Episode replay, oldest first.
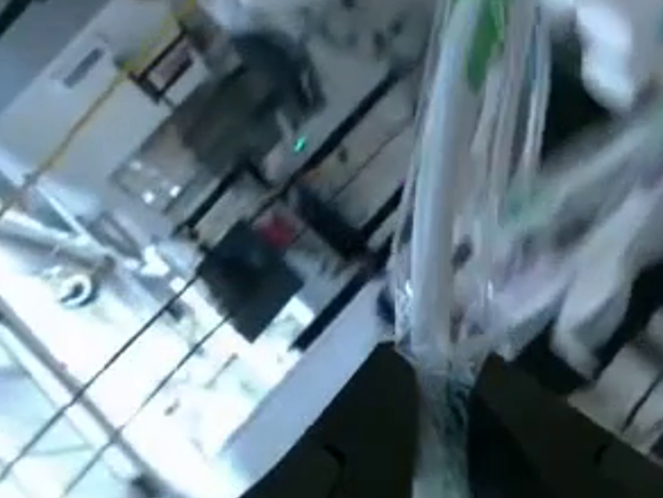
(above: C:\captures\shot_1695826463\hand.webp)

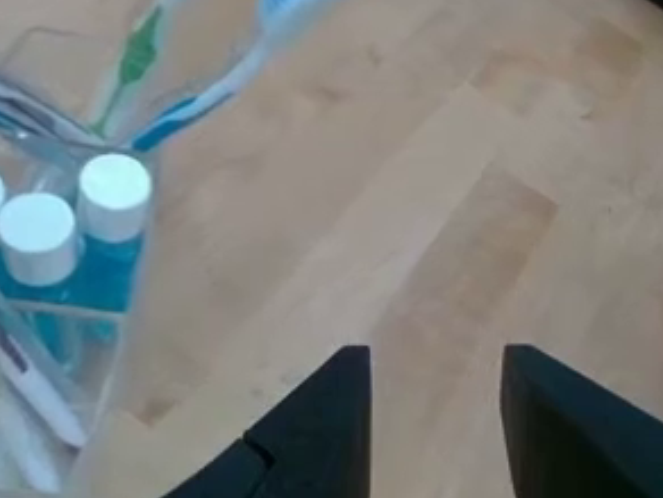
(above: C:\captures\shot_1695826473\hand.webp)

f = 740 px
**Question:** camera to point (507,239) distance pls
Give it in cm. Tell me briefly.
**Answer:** Close to 40 cm.

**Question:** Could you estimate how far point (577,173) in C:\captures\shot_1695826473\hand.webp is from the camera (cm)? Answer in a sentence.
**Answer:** That's 45 cm.

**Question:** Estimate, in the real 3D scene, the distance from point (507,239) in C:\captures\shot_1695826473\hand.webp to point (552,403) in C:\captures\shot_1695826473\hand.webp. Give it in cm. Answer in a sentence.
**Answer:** It's about 33 cm.

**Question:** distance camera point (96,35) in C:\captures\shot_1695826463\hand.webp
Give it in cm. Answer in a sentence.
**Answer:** I'd estimate 429 cm.

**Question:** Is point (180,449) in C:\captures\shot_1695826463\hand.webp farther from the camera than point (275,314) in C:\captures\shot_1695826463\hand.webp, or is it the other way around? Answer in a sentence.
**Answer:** Point (180,449) in C:\captures\shot_1695826463\hand.webp sits farther back.

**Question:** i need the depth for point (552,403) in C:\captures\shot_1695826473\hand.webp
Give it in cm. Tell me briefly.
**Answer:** About 8 cm.

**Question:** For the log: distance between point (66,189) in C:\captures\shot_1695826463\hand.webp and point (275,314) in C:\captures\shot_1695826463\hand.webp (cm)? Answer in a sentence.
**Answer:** They're about 187 cm apart.

